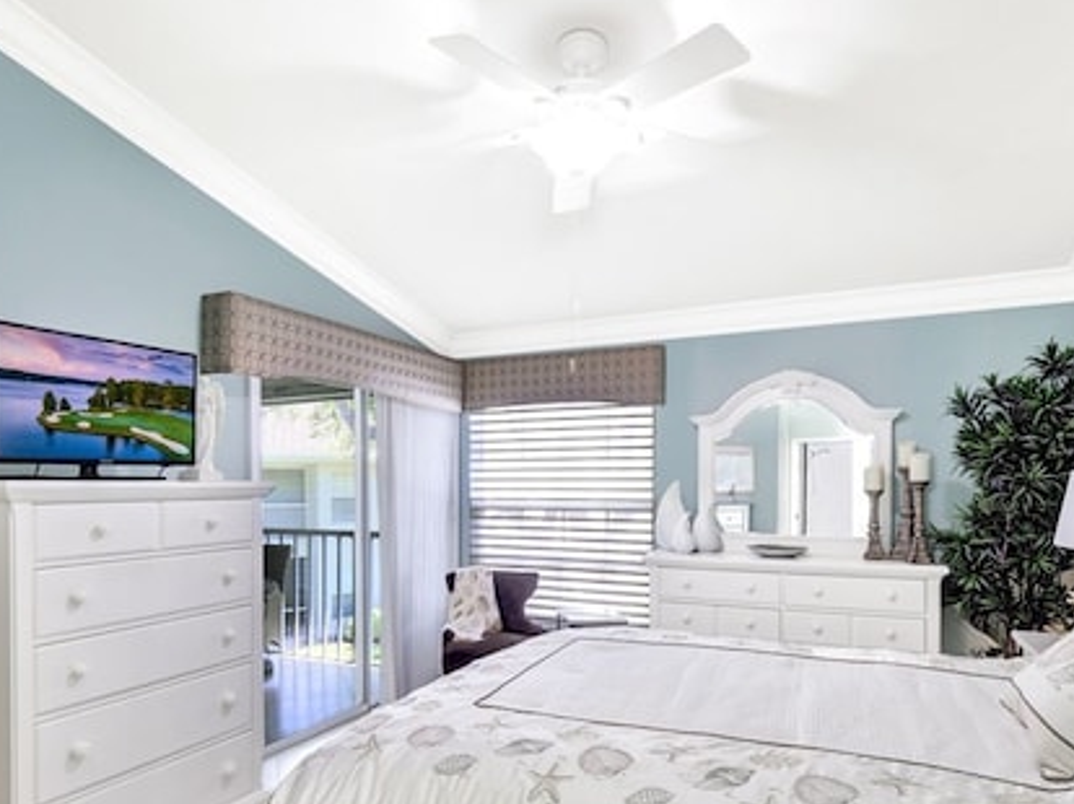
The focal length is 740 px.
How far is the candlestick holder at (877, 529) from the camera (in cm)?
399.6
